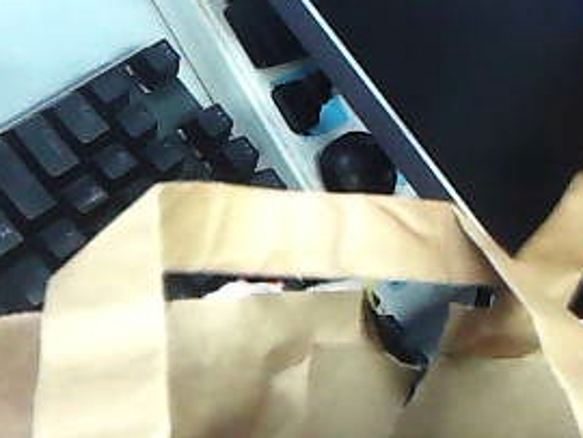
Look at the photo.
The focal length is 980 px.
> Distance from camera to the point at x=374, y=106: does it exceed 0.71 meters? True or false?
False.
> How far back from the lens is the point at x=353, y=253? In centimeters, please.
18.6 centimeters.
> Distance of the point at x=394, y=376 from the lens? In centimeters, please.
22.8 centimeters.
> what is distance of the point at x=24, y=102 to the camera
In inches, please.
17.9 inches.
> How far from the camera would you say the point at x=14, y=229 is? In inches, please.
15.6 inches.
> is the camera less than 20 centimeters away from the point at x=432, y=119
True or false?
False.
